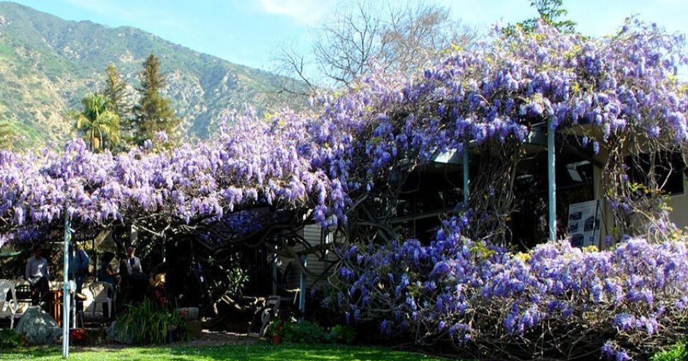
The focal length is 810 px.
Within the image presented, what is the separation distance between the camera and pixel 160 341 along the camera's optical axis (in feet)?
42.0

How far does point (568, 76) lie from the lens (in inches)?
451

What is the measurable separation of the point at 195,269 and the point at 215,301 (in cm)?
79

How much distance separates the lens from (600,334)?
9.24 metres

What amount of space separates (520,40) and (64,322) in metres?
7.79

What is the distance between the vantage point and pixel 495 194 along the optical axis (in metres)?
12.0

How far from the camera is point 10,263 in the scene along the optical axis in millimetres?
19020

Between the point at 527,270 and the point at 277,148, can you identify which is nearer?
the point at 527,270

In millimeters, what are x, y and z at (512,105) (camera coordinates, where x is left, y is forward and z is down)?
(-2440, 11760, -1085)

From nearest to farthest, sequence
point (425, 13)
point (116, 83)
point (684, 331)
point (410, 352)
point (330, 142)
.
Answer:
point (684, 331), point (410, 352), point (330, 142), point (425, 13), point (116, 83)

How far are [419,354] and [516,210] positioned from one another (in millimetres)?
2699

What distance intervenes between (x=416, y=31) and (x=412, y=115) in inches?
666

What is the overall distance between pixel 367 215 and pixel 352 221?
0.29 metres

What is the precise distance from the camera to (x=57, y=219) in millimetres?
13239

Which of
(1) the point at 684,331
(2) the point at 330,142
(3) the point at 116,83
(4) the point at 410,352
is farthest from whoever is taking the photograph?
(3) the point at 116,83

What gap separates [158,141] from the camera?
13490mm

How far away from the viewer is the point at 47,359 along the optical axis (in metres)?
10.6

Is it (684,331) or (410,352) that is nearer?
(684,331)

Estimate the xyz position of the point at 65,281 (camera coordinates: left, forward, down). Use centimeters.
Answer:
(373, 1068, 136)

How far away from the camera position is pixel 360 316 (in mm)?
12139

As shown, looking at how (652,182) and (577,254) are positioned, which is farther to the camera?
(652,182)

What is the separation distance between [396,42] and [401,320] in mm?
18556

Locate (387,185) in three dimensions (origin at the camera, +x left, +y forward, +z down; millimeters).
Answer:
(-719, 13482, 87)
